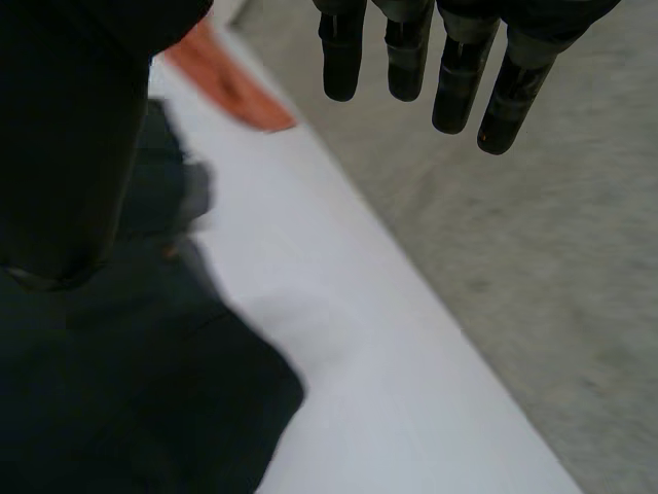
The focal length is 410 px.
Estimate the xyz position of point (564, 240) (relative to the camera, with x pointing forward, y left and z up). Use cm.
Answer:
(59.1, -35.2, 0.5)

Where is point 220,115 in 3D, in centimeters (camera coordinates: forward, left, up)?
(57.7, 15.0, 18.2)

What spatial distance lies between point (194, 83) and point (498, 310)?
0.578 meters

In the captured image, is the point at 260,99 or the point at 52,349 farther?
the point at 260,99

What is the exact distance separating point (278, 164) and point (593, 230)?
1.522 ft

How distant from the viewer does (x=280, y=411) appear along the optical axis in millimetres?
306

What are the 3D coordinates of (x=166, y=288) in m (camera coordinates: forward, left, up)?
(0.313, 0.123, -0.035)

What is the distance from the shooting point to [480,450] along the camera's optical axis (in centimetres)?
47.6

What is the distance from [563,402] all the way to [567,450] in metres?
0.072

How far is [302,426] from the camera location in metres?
0.323

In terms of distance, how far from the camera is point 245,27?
914 millimetres

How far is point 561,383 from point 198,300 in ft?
1.832

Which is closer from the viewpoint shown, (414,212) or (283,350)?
(283,350)

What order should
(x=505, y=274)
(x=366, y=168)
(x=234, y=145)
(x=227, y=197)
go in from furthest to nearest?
(x=366, y=168) > (x=505, y=274) > (x=234, y=145) > (x=227, y=197)

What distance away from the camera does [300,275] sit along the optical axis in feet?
1.497

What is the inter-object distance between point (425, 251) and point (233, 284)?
16.75 inches

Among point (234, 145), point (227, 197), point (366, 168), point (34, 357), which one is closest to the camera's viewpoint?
point (34, 357)

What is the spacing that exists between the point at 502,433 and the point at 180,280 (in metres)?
0.471

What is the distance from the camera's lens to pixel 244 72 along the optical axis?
749 mm

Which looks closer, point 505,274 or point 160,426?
point 160,426

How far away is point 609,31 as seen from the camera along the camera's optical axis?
21.58 inches

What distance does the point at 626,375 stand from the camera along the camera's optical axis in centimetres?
55.9

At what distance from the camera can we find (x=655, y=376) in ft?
1.775
